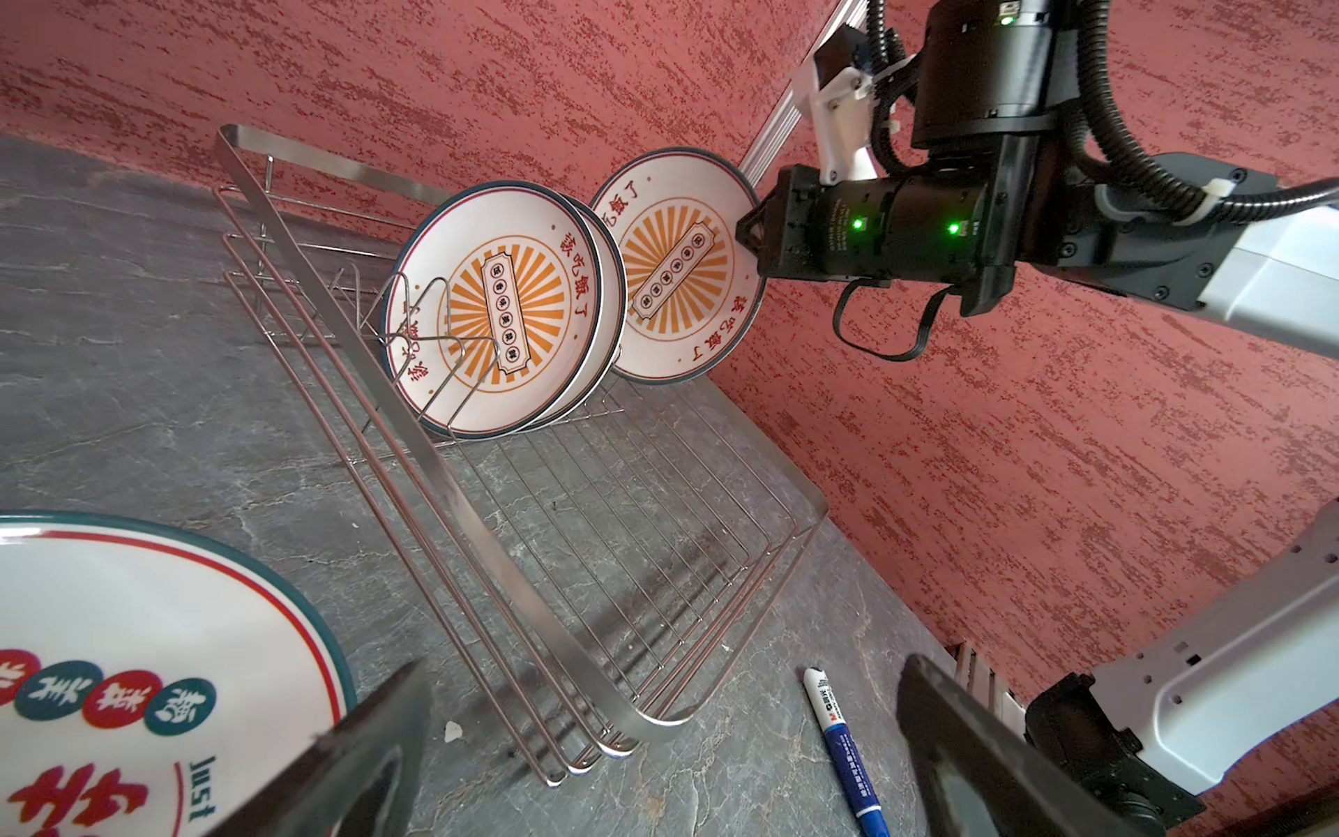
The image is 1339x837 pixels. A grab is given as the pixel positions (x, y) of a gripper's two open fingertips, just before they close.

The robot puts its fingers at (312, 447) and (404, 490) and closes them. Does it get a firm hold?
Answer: No

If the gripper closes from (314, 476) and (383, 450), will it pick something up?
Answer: Yes

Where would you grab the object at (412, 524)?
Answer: [[306, 476], [405, 464]]

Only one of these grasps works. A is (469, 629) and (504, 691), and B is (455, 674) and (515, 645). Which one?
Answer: B

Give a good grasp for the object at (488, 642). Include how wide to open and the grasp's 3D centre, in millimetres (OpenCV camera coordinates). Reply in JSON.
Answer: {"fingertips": [[459, 683], [517, 647]], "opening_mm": 37, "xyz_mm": [-94, 124, 253]}

